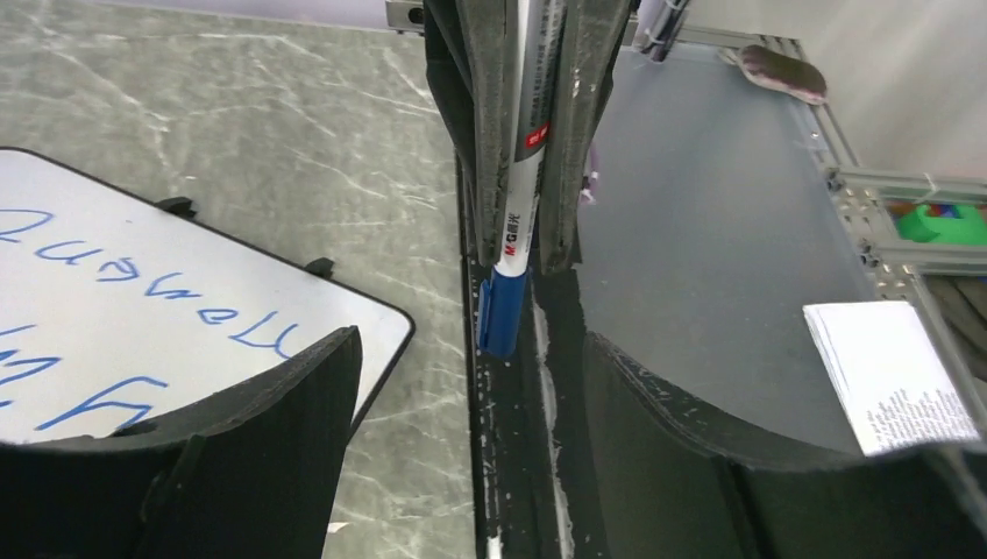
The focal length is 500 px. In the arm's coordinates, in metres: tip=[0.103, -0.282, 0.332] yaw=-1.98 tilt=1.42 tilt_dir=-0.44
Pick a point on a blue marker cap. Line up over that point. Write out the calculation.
Blue marker cap: at (502, 291)
Where the gripper would land: (432, 491)
Gap right in the picture: about 0.008 m
Gap up in the picture: about 0.013 m
Picture right, in the arm's axes = (cos(yaw), sin(yaw)) = (cos(-1.98), sin(-1.98)) = (-0.398, -0.917)
Picture up, in the arm's axes = (-sin(yaw), cos(yaw)) = (0.917, -0.398)
Move = gap right * picture right + gap up * picture up = 0.008 * (-0.398, -0.917) + 0.013 * (0.917, -0.398) = (0.009, -0.013) m
New position = tip + move = (0.103, -0.282) + (0.009, -0.013) = (0.112, -0.295) m
Length of the move = sqrt(0.009^2 + (-0.013)^2) = 0.016 m
Lined up already (within 0.02 m)? 0.016 < 0.02, so yes
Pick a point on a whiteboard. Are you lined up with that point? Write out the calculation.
Whiteboard: at (153, 311)
Where the gripper would land: (432, 491)
Gap right in the picture: about -0.210 m
Gap up in the picture: about 0.101 m
Picture right, in the arm's axes = (cos(yaw), sin(yaw)) = (cos(-1.98), sin(-1.98)) = (-0.398, -0.917)
Picture up, in the arm's axes = (-sin(yaw), cos(yaw)) = (0.917, -0.398)
Move = gap right * picture right + gap up * picture up = -0.210 * (-0.398, -0.917) + 0.101 * (0.917, -0.398) = (0.176, 0.152) m
New position = tip + move = (0.103, -0.282) + (0.176, 0.152) = (0.279, -0.130) m
Length of the move = sqrt(0.176^2 + 0.152^2) = 0.233 m
Lined up (within 0.02 m)? 0.233 >= 0.02, so no
